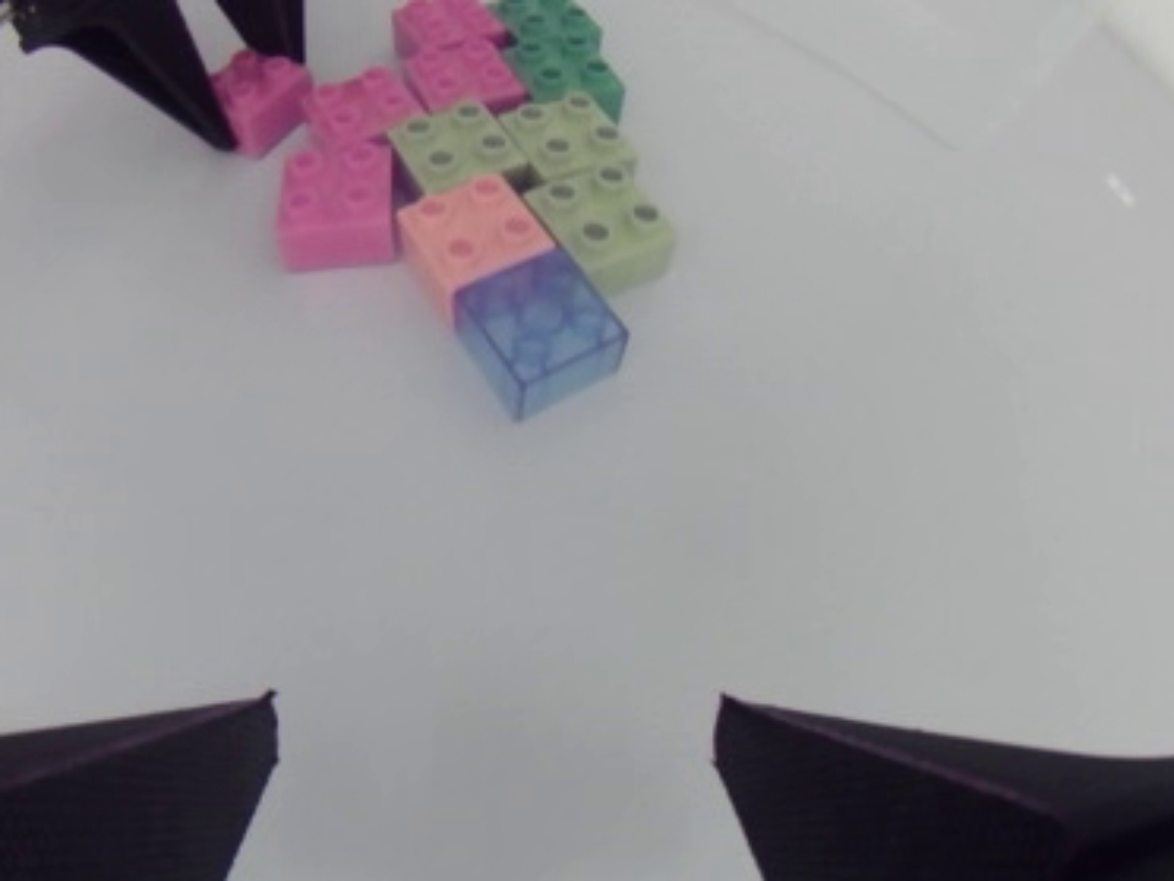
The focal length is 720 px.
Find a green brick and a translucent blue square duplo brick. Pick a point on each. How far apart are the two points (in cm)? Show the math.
Green brick: pixel (607, 222), depth ≈ 17.5 cm
Translucent blue square duplo brick: pixel (544, 336), depth ≈ 16.6 cm
Gap across the image ≈ 3.9 cm
Depth gap = 17.5 - 16.6 = 0.9 cm
Straight-line distance = sqrt(gap across the image^2 + depth gap^2) = sqrt(3.9^2 + 0.9^2) = 4.0 cm
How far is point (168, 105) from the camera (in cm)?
17.2
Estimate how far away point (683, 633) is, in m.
0.165
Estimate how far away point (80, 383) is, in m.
0.180
